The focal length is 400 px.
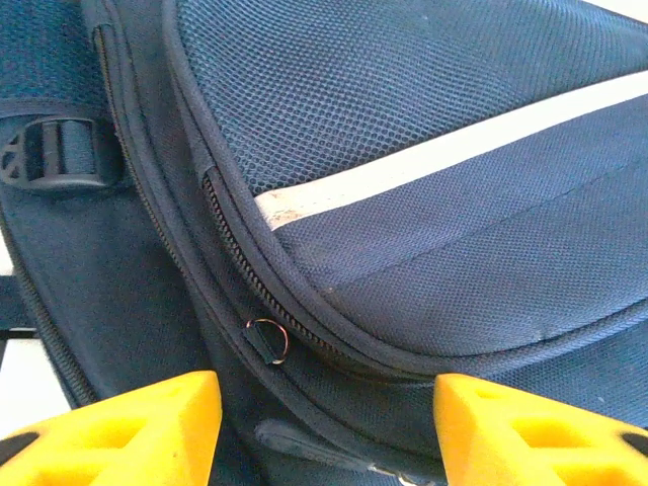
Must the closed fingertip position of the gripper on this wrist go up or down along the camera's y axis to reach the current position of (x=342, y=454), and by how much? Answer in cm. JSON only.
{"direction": "down", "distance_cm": 2.1}

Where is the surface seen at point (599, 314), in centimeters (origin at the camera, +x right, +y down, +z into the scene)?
(7.1, 1.8, 10.1)

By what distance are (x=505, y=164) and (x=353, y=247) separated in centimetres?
5.2

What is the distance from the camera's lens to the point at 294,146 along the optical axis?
103 millimetres

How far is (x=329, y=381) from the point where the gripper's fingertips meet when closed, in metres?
0.007

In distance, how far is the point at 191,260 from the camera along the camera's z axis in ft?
0.34

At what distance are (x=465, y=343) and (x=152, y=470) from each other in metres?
0.07

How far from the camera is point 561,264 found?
10.4 centimetres

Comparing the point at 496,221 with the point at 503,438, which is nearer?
the point at 503,438

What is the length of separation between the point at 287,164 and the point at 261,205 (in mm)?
13

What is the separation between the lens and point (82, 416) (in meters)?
0.07

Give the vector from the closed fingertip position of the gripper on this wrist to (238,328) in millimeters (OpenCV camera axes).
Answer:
(-23, -13, 7)

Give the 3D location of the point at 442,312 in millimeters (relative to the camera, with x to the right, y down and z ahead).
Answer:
(29, 16, 95)

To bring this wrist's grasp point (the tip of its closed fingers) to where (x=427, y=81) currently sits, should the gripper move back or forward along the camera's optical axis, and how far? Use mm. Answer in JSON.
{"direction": "forward", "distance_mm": 23}

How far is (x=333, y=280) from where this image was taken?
0.09 m

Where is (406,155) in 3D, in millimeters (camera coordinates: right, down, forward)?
(23, -24, 108)

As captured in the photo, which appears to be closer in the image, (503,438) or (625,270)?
(503,438)

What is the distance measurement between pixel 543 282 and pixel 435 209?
33 millimetres

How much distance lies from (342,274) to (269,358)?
2.8 cm

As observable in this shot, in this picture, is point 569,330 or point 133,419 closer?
point 133,419

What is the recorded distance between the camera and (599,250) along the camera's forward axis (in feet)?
0.35

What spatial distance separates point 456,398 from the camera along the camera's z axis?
3.17 inches

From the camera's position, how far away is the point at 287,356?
10.0 centimetres

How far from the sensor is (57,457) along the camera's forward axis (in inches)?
2.32

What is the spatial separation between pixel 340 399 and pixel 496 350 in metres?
0.04
